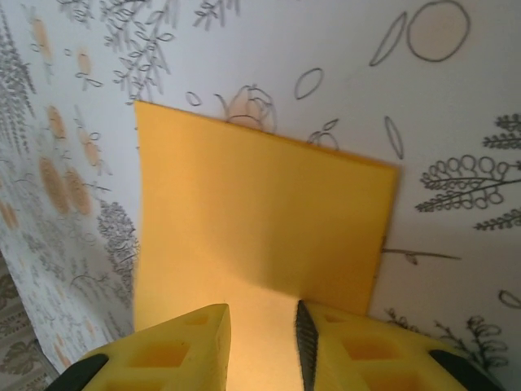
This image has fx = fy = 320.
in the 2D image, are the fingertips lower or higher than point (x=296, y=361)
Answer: higher
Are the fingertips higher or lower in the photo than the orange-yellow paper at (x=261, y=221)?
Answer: lower
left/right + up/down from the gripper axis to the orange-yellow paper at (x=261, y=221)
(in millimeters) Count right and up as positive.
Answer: (-1, 26)
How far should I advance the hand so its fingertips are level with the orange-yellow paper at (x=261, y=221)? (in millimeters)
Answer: 10
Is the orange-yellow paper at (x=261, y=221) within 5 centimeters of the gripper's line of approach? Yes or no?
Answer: yes
